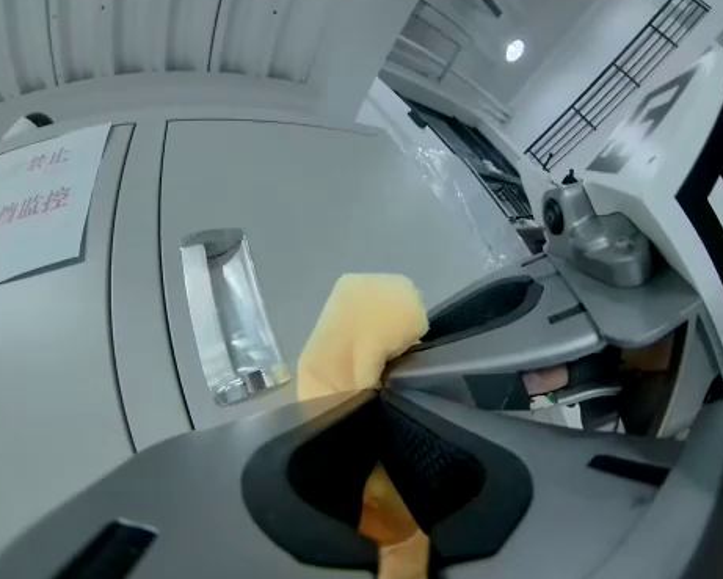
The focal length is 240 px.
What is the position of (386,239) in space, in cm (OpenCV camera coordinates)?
(2.2, -4.5, 20.6)

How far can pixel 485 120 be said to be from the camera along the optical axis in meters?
4.21

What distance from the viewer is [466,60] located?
301.1 cm

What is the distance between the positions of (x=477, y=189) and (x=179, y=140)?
0.66 meters

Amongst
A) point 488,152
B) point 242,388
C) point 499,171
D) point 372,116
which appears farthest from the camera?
point 488,152

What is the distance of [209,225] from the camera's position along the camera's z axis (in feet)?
0.47

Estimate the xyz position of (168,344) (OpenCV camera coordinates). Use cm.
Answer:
(-10.1, 3.0, 10.5)

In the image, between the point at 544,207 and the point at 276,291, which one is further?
the point at 276,291

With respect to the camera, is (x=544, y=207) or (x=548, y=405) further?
(x=544, y=207)

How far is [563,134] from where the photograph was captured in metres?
3.73

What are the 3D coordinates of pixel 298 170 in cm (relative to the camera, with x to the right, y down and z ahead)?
(-5.9, -10.8, 19.9)

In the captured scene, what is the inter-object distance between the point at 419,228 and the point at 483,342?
17.4cm

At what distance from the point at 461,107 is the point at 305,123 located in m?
5.31

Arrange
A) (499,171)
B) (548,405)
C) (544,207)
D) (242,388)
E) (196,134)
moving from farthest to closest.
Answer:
(499,171) > (196,134) > (242,388) > (544,207) > (548,405)

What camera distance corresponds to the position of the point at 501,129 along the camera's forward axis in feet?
15.51

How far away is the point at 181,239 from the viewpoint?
13.0 centimetres

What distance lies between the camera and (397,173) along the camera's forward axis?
0.878 feet

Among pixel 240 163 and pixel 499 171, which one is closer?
pixel 240 163

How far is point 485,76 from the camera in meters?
3.41

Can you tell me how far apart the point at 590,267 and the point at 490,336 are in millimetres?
47

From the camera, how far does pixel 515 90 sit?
12.732ft

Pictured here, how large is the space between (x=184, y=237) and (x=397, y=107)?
2.35m
